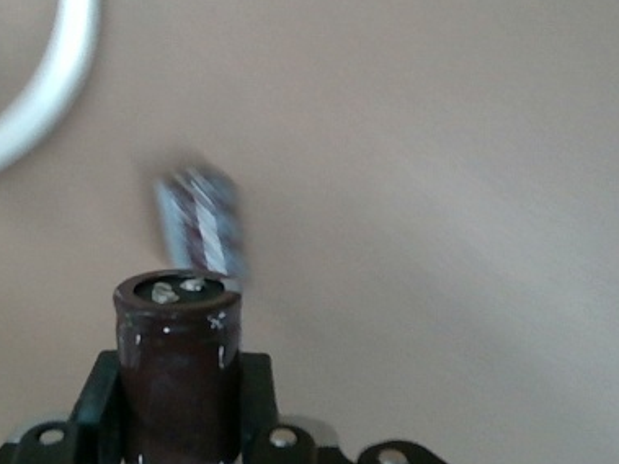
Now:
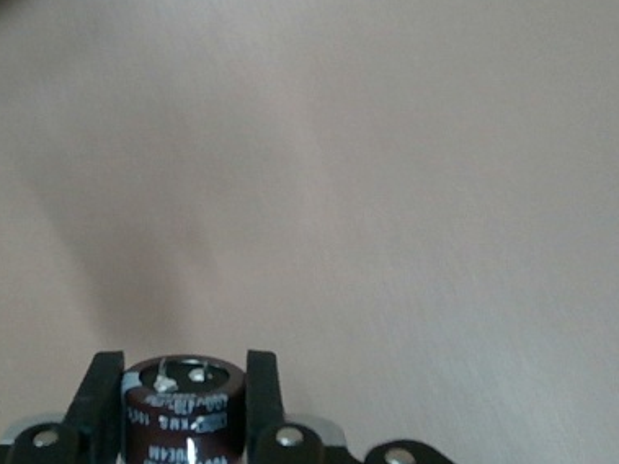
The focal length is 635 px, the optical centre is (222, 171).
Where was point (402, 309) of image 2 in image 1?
[441, 209]
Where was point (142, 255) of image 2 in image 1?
[250, 243]
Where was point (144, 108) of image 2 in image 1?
[213, 142]
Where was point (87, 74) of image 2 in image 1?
[162, 133]
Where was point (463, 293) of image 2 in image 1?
[477, 183]
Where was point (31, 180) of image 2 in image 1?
[151, 223]
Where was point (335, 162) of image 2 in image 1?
[361, 128]
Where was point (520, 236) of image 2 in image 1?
[503, 129]
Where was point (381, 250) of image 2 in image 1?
[413, 176]
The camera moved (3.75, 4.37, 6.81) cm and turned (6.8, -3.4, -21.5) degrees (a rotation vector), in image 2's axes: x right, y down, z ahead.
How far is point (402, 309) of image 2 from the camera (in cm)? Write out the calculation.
Same point in image 1: (441, 209)
Lens distortion: small
Without the rotation = (441, 209) rotated by (-6.8, 3.4, 21.5) degrees = (444, 374)
Disparity in y = 374 − 309 = 65 px
Pixels from centre = 374 − 171 = 203 px
Depth = (focal length × move down − pixels from centre × move ahead) / disparity = (635 × 4.37 − 203 × 6.81) / 65 = (2774.95 − 1382.43) / 65 = 1392.52 / 65 = 21.4 cm
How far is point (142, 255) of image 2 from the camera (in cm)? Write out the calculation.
Same point in image 1: (250, 243)
Lens distortion: small
Without the rotation = (250, 243) rotated by (-6.8, 3.4, 21.5) degrees = (245, 332)
Disparity in x = 245 − 142 = 103 px
Pixels from centre = 245 − 222 = 23 px
Depth = (focal length × move right − pixels from centre × move ahead) / disparity = (635 × 3.75 − 23 × 6.81) / 103 = (2381.25 − 156.63) / 103 = 2224.62 / 103 = 21.6 cm
